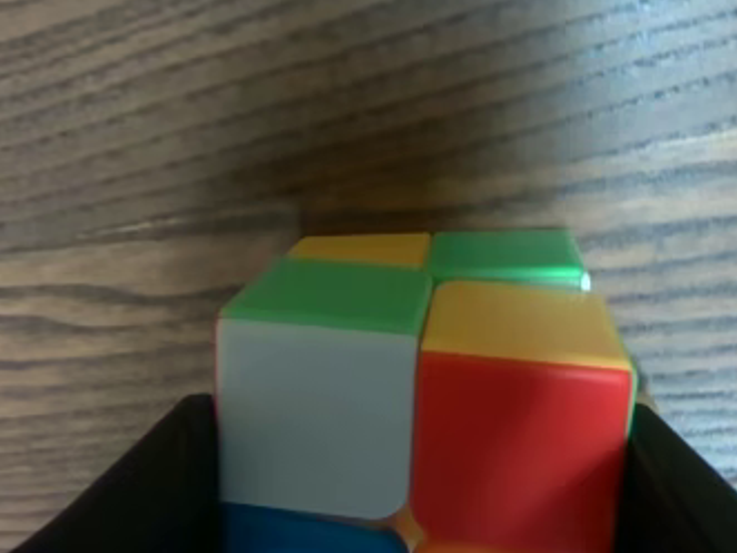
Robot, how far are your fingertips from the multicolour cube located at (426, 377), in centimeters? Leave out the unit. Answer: 1.7
